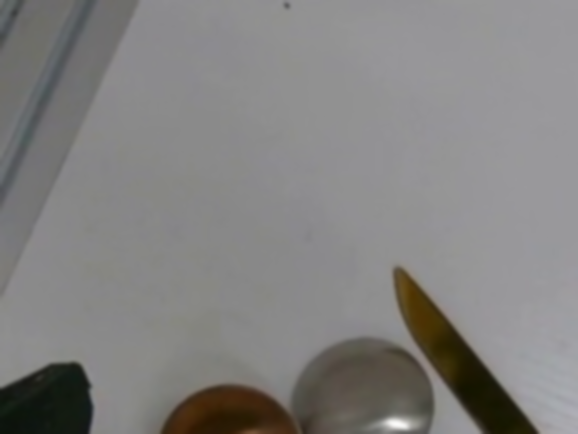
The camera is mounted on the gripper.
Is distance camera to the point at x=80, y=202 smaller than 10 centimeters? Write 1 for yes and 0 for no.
0
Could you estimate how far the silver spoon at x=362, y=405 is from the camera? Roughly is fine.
29 centimeters
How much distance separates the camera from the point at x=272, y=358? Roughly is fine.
31 centimeters
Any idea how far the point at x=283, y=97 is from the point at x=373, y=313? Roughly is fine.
10 centimeters
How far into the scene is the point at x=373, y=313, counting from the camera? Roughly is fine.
31 centimeters
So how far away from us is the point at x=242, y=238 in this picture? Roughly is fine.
33 centimeters
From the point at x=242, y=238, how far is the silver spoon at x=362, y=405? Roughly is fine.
8 centimeters
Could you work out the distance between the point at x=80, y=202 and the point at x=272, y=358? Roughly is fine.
10 centimeters
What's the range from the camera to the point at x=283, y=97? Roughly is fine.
35 centimeters
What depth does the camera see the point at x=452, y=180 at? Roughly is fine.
33 centimeters
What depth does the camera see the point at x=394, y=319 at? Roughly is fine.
31 centimeters
